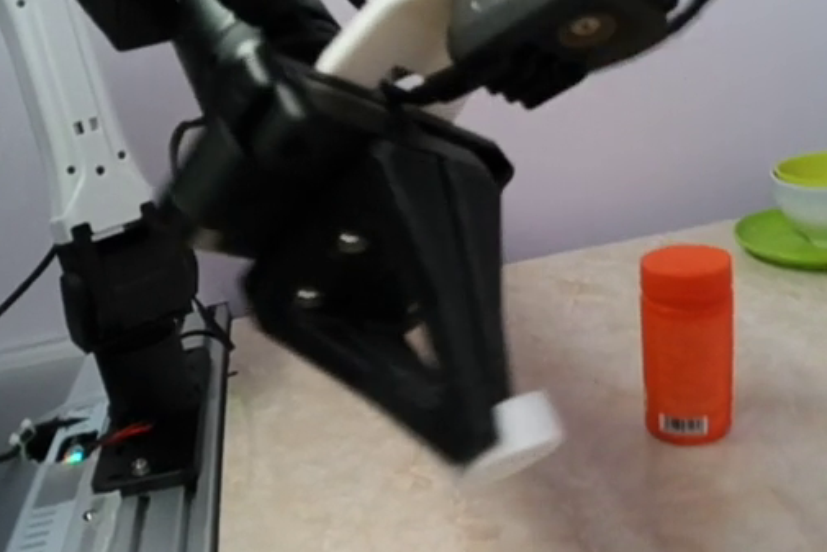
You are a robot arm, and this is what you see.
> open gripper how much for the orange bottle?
5.0 cm
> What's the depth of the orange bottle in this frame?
43.3 cm
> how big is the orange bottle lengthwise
11.5 cm
